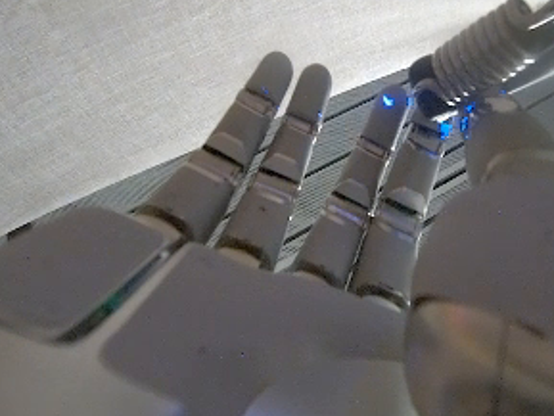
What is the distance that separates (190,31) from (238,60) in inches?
3.67

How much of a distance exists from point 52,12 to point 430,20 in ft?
2.035

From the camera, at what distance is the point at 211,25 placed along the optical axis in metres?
0.648

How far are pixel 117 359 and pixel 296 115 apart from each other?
0.318 feet

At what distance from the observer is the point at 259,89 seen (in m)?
0.148

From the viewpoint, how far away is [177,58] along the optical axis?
2.206 ft

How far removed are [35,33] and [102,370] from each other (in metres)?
0.629

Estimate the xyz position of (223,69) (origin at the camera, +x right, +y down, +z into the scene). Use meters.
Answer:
(-0.084, -0.212, 0.714)

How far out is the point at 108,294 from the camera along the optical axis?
0.241 feet

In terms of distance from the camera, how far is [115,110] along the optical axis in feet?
2.314

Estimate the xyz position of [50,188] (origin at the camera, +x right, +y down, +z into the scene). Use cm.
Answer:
(-36.4, -3.4, 77.8)

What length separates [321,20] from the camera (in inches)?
27.59

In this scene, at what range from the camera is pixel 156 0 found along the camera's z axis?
0.596 meters

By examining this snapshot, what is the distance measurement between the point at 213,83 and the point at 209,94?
23mm

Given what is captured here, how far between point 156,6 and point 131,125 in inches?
7.85

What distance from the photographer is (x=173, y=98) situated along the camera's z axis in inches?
28.50

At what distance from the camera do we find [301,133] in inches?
5.52

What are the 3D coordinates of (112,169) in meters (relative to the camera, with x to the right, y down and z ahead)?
(-0.275, -0.065, 0.790)
